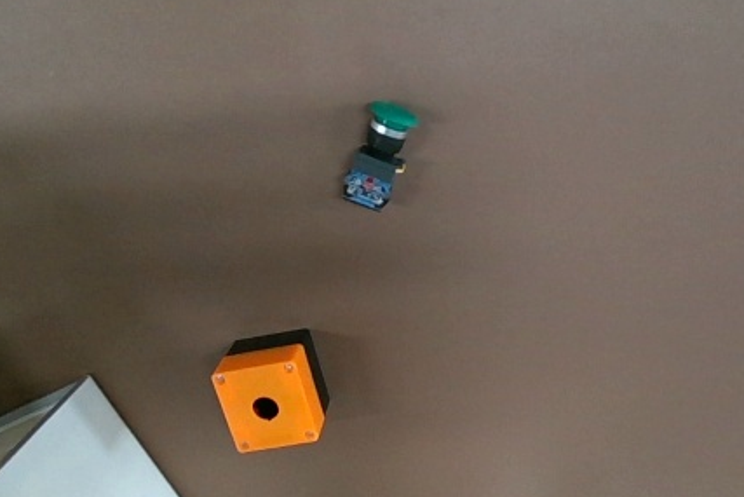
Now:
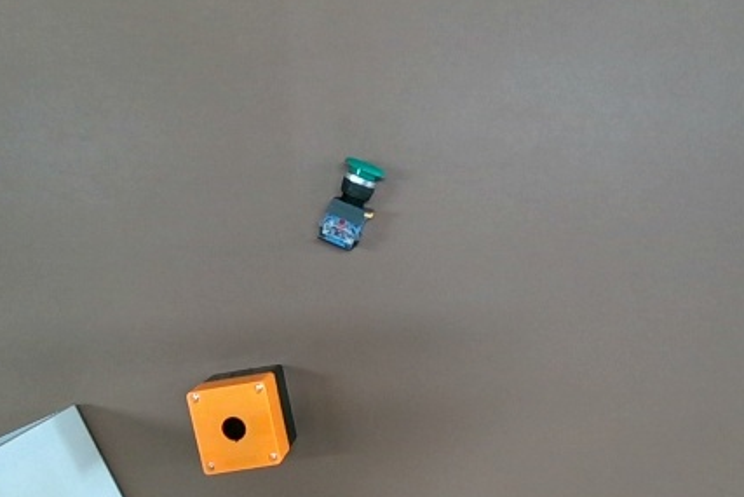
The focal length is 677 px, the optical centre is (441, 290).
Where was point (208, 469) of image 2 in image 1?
[241, 448]
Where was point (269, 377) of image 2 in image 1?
[298, 352]
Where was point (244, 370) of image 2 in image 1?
[270, 337]
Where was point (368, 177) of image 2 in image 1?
[398, 127]
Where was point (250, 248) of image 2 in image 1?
[264, 206]
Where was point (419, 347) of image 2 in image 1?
[458, 307]
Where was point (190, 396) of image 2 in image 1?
[215, 377]
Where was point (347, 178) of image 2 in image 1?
[374, 129]
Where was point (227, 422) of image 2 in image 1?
[257, 402]
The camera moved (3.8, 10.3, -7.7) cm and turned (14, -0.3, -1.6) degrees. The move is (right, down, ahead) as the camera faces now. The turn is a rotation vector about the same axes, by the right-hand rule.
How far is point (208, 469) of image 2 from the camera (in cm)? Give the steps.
Match in image 1: (241, 448)
Lens distortion: small
Without the rotation = (241, 448) rotated by (-14, 0.3, 1.6) degrees = (219, 630)
Disparity in y = 630 - 469 = 161 px
Pixels from centre = 630 - 290 = 340 px
Depth = (focal length · move down - pixels from centre · move ahead) / disparity = (677 · 10.3 - 340 · (-7.7)) / 161 = (6973.1 - (-2618)) / 161 = 9591.1 / 161 = 59.6 cm
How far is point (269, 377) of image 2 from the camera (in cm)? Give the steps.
Match in image 1: (298, 352)
Lens distortion: small
Without the rotation = (298, 352) rotated by (-14, 0.3, 1.6) degrees = (290, 522)
Disparity in y = 522 - 377 = 145 px
Pixels from centre = 522 - 290 = 232 px
Depth = (focal length · move down - pixels from centre · move ahead) / disparity = (677 · 10.3 - 232 · (-7.7)) / 145 = (6973.1 - (-1786.4)) / 145 = 8759.5 / 145 = 60.4 cm
